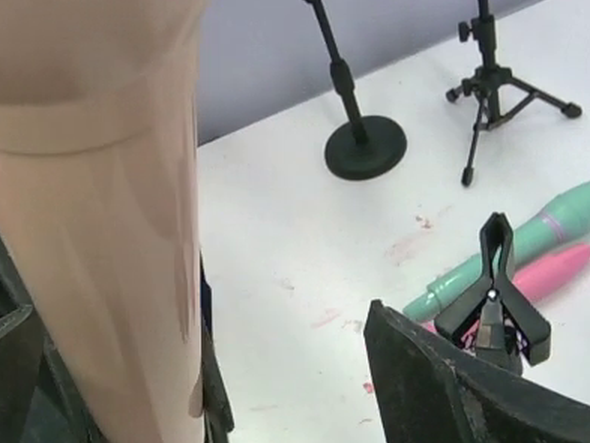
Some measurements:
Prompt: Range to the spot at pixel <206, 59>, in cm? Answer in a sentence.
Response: Looking through the camera, the spot at pixel <206, 59> is about 89 centimetres away.

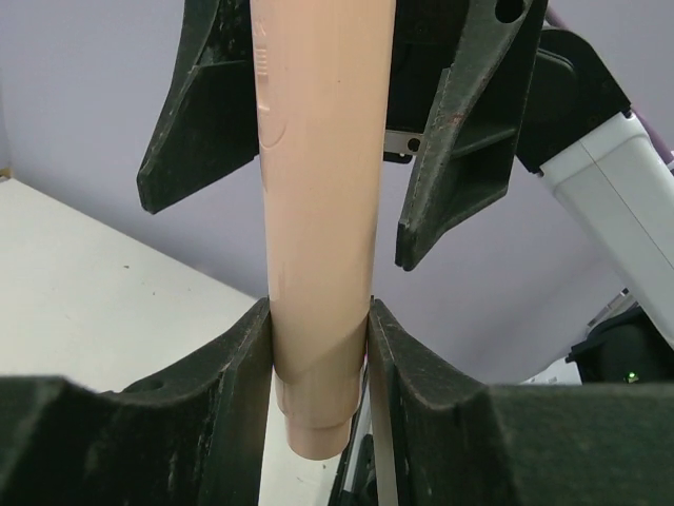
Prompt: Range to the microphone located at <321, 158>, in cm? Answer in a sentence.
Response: Looking through the camera, the microphone located at <321, 158> is about 10 centimetres away.

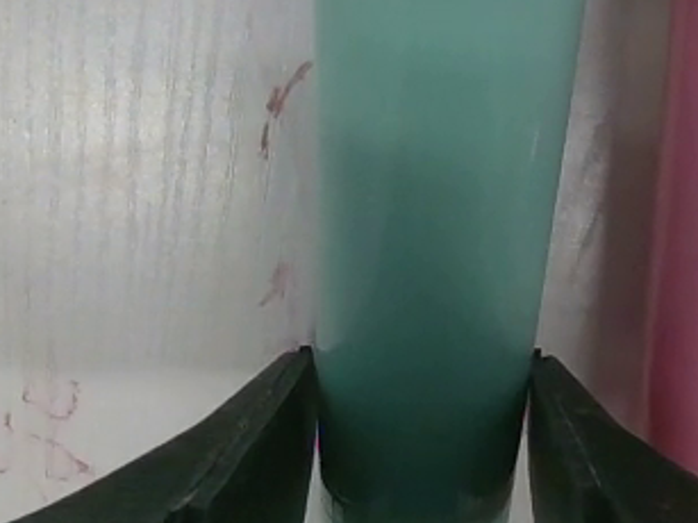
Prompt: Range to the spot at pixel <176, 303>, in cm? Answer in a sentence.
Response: Looking through the camera, the spot at pixel <176, 303> is about 15 centimetres away.

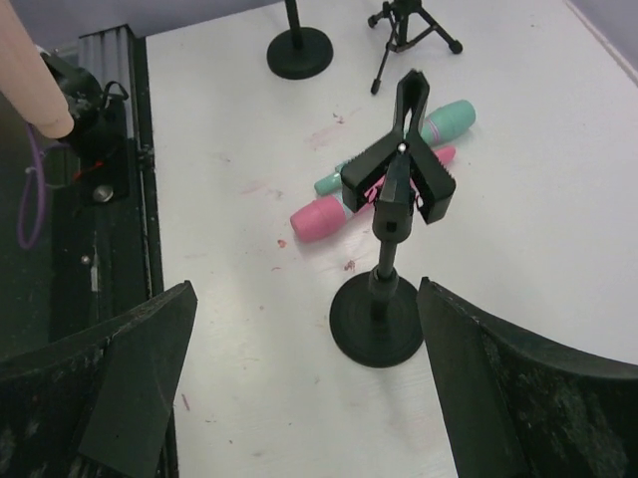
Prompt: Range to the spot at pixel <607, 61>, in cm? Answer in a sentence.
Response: Looking through the camera, the spot at pixel <607, 61> is about 58 centimetres away.

